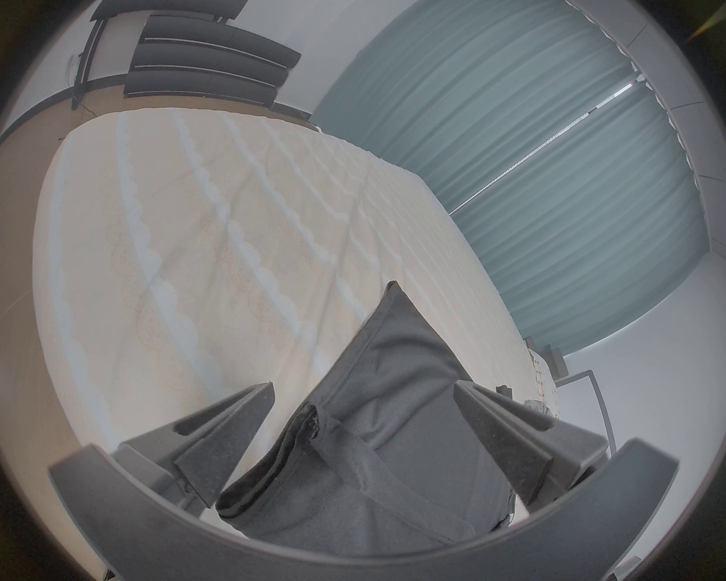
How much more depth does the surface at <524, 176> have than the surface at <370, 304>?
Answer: 756 millimetres
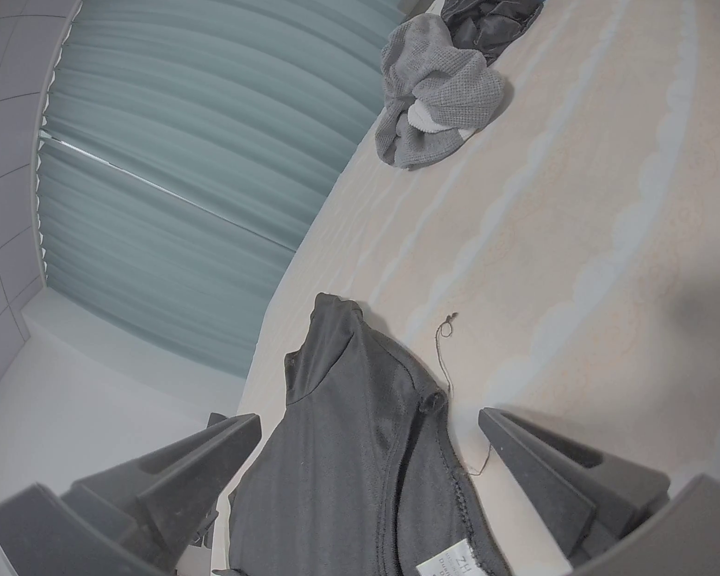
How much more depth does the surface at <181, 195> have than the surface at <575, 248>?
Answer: 1183 millimetres
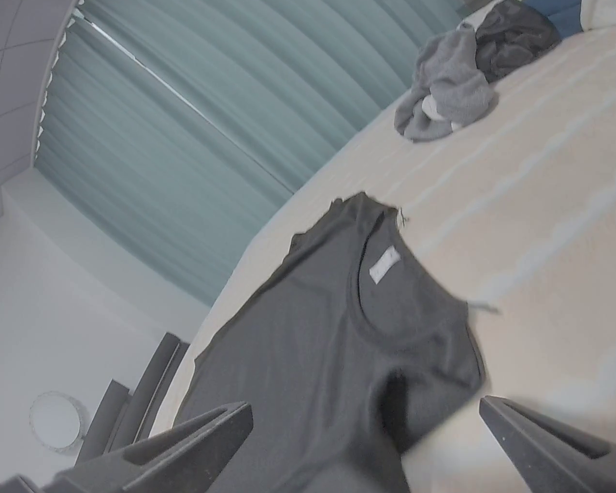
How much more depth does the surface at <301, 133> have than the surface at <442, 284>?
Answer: 1370 millimetres
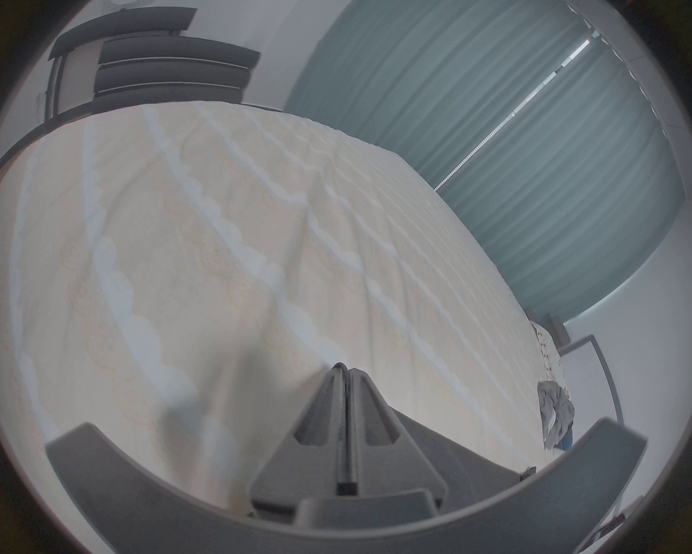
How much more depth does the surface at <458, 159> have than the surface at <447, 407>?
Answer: 892 millimetres
